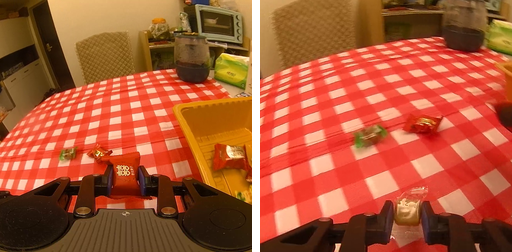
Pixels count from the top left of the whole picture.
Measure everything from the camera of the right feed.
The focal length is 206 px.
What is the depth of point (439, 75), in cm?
38.5
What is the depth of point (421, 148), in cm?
24.5
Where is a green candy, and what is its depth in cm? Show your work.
Position in the image: (370, 135)
Edges: (353, 142), (386, 130)
Size in the image = √((386 − 353)² + (142 − 130)²) = 35 px
Real size ≈ 4.2 cm
Depth = focal length × real size ÷ size in the image = 206 × 4.2 ÷ 35 = 24.7 cm
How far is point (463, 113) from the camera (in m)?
0.292
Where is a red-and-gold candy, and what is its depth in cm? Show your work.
Position in the image: (423, 123)
Edges: (405, 122), (438, 126)
Size in the image = √((438 − 405)² + (126 − 122)²) = 33 px
Real size ≈ 4.4 cm
Depth = focal length × real size ÷ size in the image = 206 × 4.4 ÷ 33 = 27.5 cm
